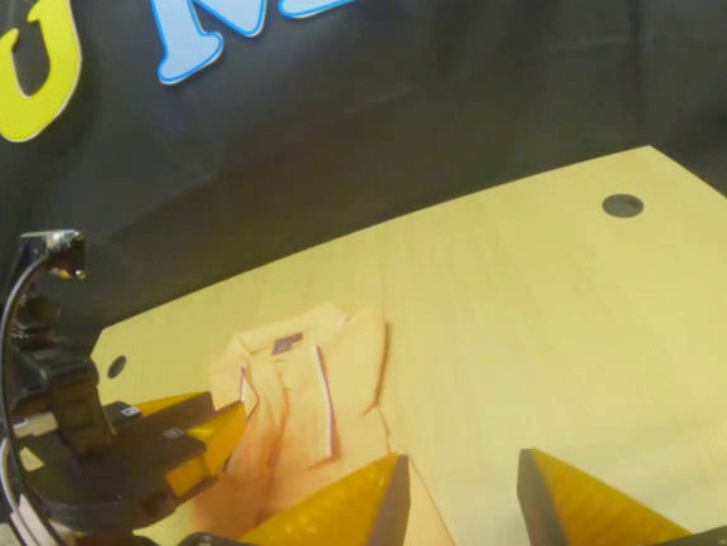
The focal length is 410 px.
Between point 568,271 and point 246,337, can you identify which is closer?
point 568,271

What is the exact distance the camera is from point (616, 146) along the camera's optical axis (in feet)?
1.765

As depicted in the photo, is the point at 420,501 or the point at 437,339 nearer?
the point at 420,501

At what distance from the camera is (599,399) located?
0.898ft

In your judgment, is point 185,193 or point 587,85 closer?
point 587,85

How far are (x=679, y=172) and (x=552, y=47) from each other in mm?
286

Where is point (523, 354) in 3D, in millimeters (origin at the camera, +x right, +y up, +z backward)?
(146, -87, -346)

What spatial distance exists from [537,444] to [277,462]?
245 millimetres

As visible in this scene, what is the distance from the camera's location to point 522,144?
558mm

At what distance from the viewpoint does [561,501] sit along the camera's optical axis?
0.093 m

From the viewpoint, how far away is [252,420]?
15.21 inches

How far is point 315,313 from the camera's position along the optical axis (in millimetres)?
525

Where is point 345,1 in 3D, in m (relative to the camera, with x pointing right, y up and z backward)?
(-0.051, 0.409, -0.431)

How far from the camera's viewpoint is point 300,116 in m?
0.541

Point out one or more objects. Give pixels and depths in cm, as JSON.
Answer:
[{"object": "shirt", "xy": [304, 412], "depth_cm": 39.2}, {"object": "bare table", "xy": [657, 375], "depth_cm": 26.1}]

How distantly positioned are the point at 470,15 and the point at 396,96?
0.171 metres

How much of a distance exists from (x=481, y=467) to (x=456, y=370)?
4.49 inches

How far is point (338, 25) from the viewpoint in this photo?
1.492 feet
